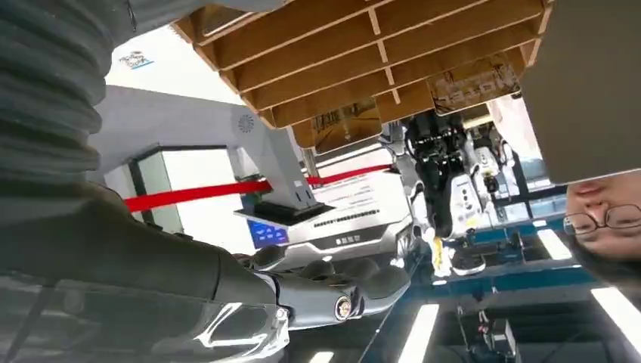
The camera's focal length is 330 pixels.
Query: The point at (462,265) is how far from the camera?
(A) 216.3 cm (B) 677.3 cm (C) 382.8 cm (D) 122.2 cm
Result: (A) 216.3 cm
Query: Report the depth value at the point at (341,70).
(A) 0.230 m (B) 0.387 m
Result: (A) 0.230 m
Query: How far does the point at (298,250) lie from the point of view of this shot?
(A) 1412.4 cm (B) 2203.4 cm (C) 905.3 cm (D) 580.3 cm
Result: (C) 905.3 cm
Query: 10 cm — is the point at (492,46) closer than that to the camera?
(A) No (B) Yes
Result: (A) No
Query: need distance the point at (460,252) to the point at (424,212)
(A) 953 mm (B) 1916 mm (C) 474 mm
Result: (C) 474 mm
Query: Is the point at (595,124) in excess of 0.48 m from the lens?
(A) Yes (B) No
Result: (B) No
